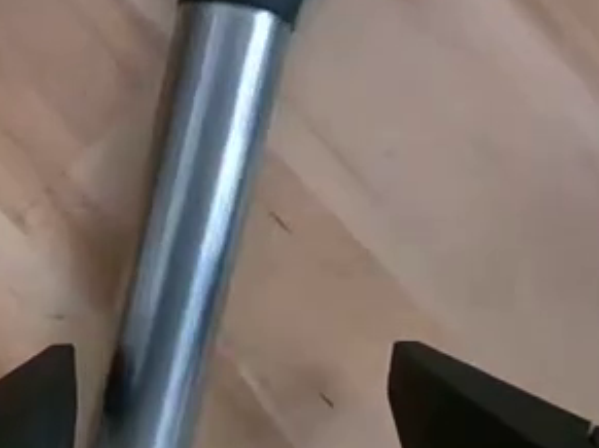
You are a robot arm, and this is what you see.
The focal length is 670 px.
Operator: Can you tell if the spot at (390, 383) is more than 26 cm away from the camera?
Robot: no
Operator: More than 7 cm between the camera and the spot at (227, 40)?
Robot: yes
Operator: How far away from the viewer does the spot at (396, 352) sit? Report lengths in centimeters. A rough figure will do.
Robot: The camera is 11 cm from the spot at (396, 352).
Operator: Let me check the distance from the spot at (390, 383) to the spot at (101, 370). Report lengths in centimeters. A rough figure will do.
Robot: ~5 cm
